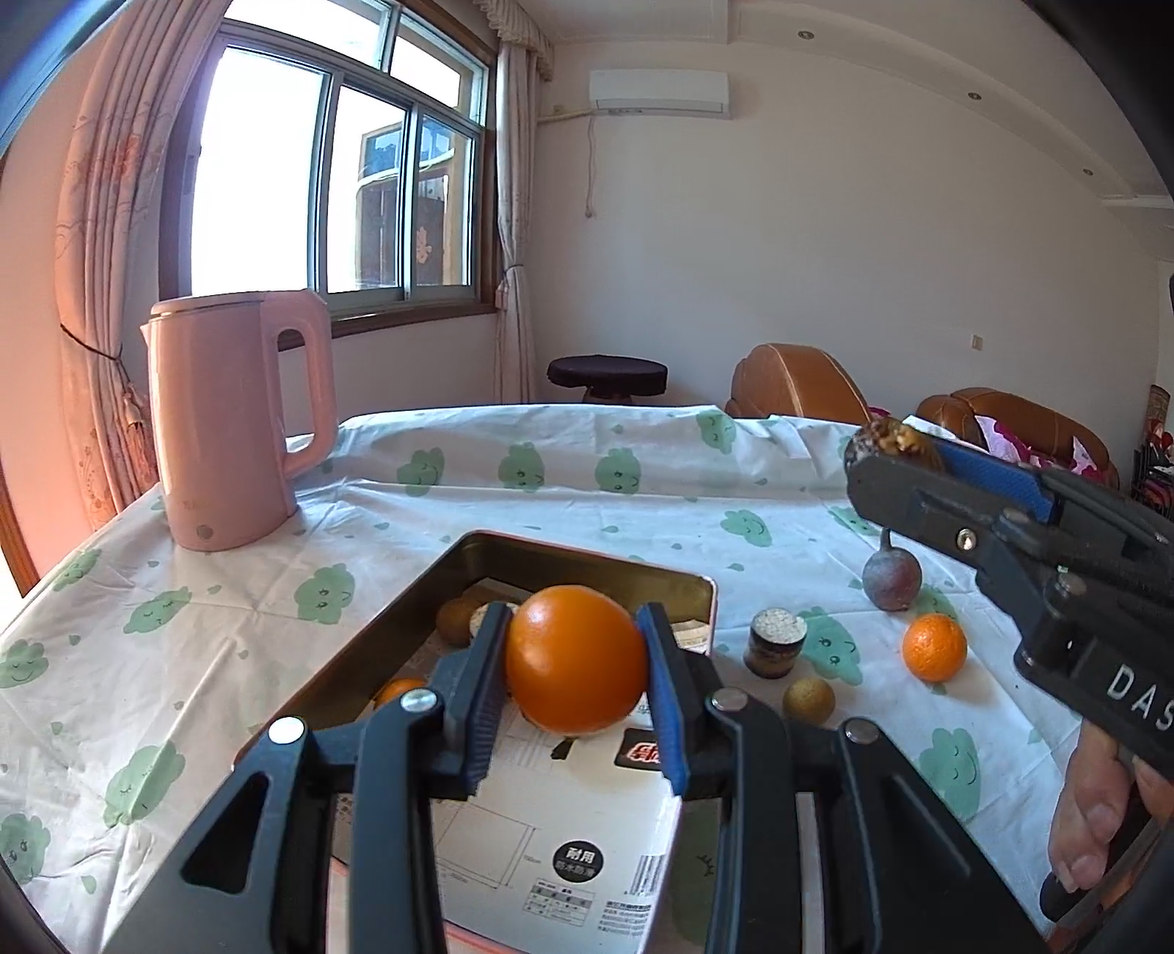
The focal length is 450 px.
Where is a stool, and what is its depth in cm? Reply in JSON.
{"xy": [607, 375], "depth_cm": 201.1}
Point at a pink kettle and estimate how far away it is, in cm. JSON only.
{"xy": [228, 419], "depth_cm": 28.3}
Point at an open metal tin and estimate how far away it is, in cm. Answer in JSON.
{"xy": [588, 558], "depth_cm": 25.0}
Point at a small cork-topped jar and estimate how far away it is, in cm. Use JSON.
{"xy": [776, 643], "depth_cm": 20.9}
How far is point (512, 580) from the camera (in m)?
0.279
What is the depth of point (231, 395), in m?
0.279
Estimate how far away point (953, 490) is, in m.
0.079
